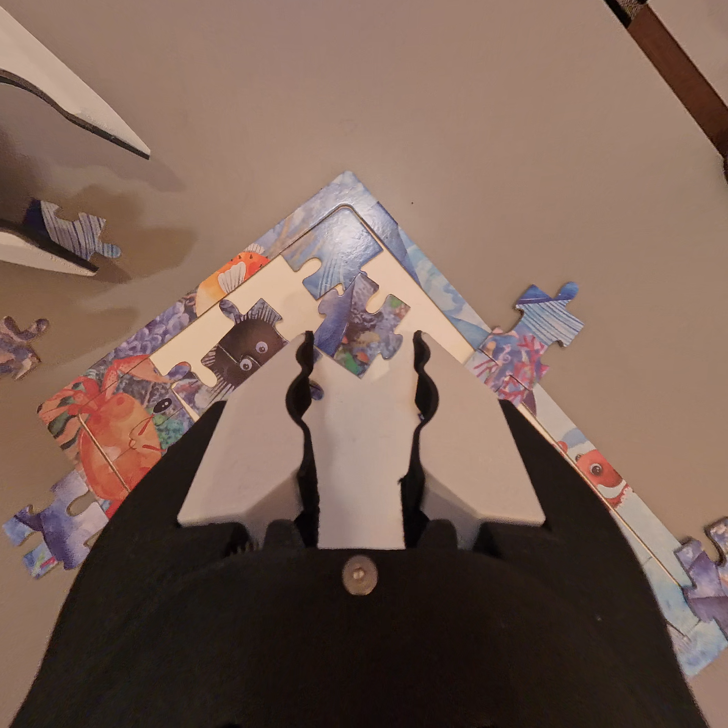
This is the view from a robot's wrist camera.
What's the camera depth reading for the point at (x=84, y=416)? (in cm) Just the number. 16.5
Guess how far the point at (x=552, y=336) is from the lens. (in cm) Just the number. 16.2
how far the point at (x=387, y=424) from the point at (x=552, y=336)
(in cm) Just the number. 9.9
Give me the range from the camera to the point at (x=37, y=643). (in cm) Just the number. 15.4
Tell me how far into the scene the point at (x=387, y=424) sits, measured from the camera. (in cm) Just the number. 16.0
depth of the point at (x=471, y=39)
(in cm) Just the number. 18.1
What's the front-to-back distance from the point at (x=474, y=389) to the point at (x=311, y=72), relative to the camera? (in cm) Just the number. 8.6
